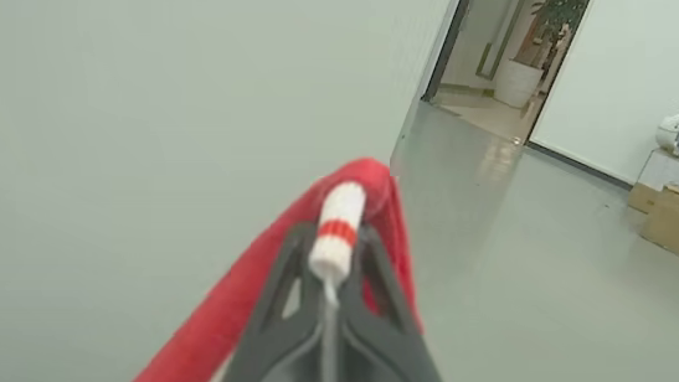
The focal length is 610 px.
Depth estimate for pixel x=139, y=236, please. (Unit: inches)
30
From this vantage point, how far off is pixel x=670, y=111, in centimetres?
360
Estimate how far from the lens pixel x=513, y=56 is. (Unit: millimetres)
4487
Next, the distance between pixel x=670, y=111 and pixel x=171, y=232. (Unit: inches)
140
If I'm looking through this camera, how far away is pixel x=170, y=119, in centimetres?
72
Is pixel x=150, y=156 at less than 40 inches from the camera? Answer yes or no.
yes
